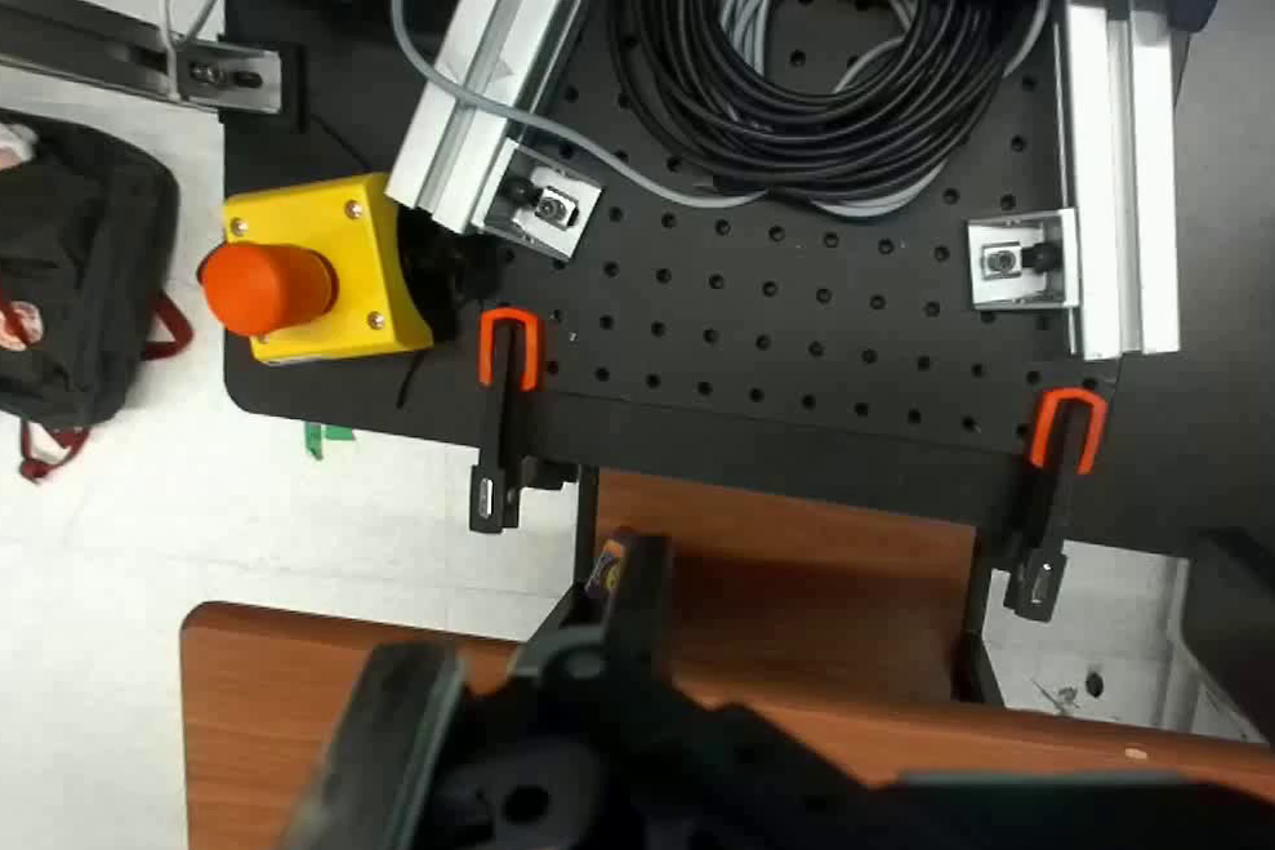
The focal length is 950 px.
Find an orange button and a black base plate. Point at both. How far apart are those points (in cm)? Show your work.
Orange button: pixel (320, 276), depth ≈ 42.2 cm
Black base plate: pixel (766, 296), depth ≈ 44.1 cm
Gap across the image ≈ 19.9 cm
Depth gap = 44.1 − 42.2 = 1.9 cm
Distance = √(gap across the image² + depth gap²) = √(19.9² + 1.9²) = 20.0 cm
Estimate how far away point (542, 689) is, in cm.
11.1
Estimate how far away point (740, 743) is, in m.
0.093
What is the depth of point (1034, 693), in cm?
122.5
